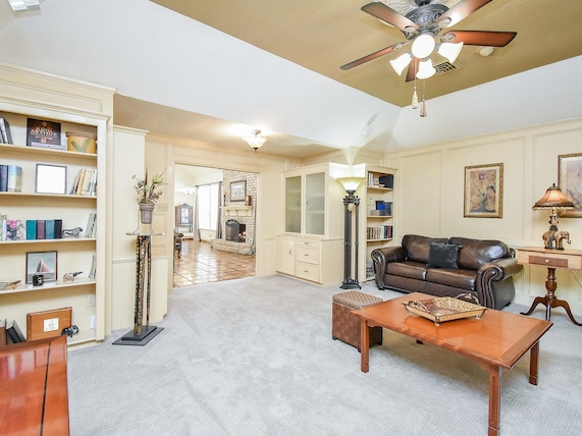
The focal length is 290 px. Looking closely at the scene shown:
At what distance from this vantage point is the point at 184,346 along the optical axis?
271 cm

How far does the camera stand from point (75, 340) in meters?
2.66

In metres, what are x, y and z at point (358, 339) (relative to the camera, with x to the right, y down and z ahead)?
(0.61, 1.12, 2.74)

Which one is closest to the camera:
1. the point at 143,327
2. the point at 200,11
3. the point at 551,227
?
the point at 200,11

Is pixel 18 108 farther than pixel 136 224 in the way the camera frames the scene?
No

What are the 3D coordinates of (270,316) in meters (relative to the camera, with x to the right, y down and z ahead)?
(-0.26, 1.20, 3.58)

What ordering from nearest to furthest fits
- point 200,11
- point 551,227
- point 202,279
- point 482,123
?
point 200,11, point 551,227, point 482,123, point 202,279

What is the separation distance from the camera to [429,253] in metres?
4.73

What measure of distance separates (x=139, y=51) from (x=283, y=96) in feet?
5.73

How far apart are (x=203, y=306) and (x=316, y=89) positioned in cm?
327

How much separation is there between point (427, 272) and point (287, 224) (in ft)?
8.87

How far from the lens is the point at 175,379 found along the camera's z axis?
2190mm

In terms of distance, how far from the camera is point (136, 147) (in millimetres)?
3100

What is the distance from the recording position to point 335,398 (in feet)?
6.64

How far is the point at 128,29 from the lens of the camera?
8.28 feet

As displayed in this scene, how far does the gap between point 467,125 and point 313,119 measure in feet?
8.06

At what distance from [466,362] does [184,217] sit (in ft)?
39.4

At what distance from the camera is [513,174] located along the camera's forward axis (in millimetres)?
4557

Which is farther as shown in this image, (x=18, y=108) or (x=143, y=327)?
(x=143, y=327)

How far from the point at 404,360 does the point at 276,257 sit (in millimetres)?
3740

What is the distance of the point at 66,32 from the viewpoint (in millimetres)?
2378

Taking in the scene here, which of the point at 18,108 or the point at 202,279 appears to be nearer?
the point at 18,108

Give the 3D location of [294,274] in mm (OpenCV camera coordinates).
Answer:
(46, 1088, 5665)
